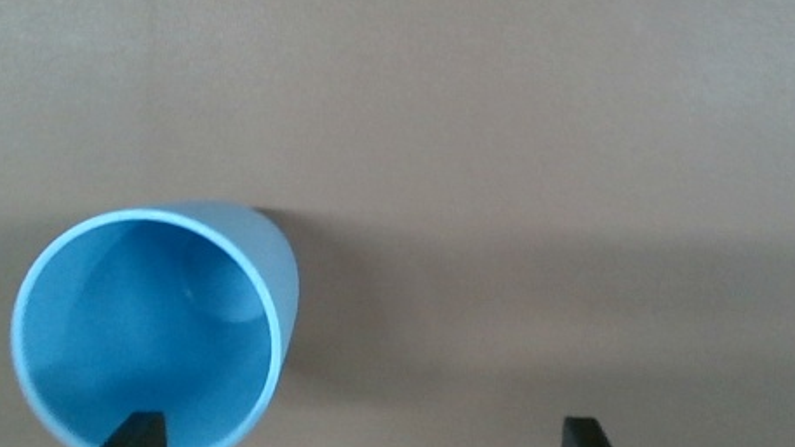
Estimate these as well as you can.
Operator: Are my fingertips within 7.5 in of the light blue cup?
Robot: Yes.
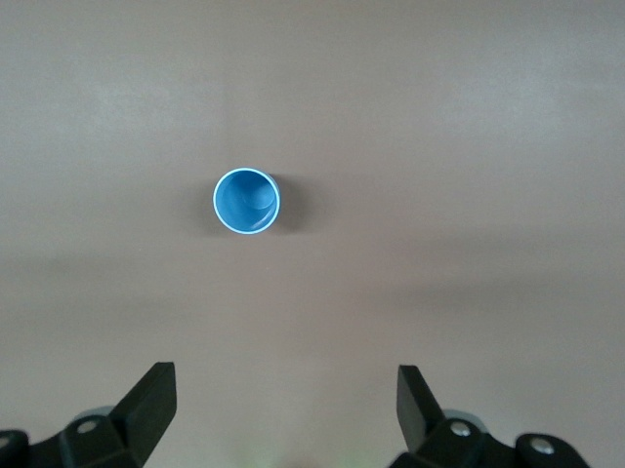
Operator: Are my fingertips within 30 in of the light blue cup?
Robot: Yes.
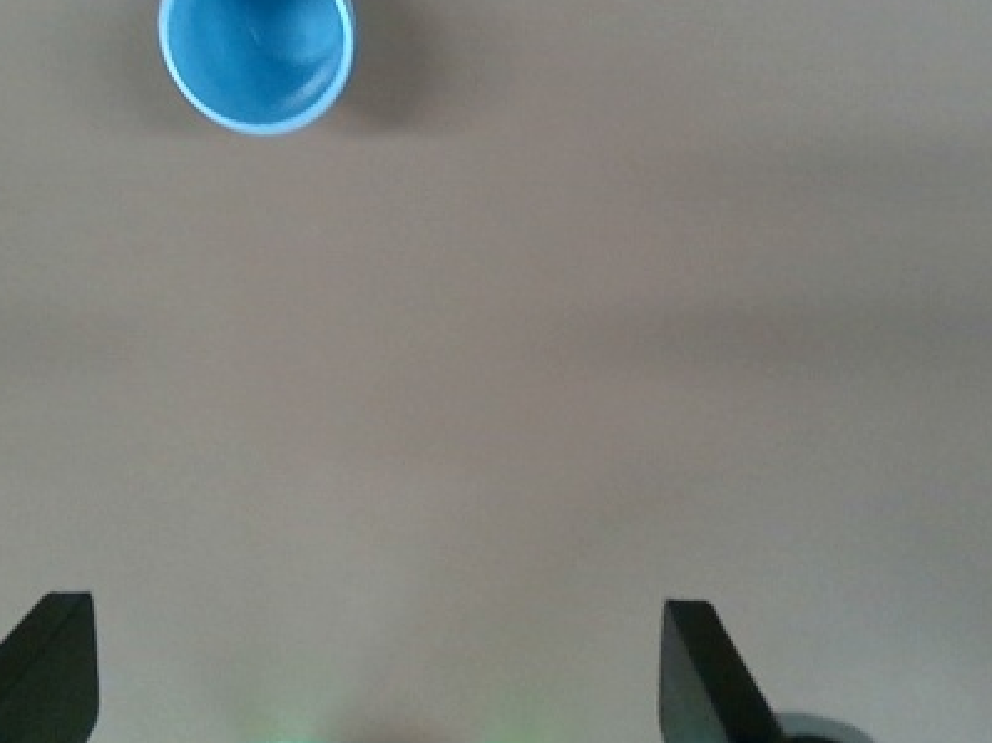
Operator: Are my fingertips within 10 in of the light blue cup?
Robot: No.
